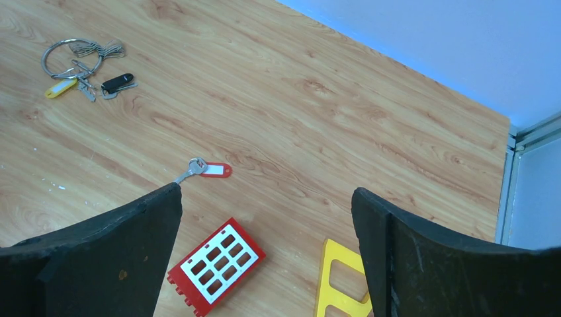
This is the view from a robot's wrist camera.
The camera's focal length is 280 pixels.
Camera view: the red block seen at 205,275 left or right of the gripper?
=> Left.
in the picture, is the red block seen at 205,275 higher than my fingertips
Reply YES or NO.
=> NO.
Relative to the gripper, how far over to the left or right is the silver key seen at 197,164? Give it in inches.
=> 4.3 in left.
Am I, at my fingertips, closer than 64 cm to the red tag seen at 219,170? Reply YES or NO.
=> YES.
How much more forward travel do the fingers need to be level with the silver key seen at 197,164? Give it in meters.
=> 0.167 m.
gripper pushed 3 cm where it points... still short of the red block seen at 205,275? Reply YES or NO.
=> NO.
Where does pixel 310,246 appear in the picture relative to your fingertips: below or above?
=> Below.
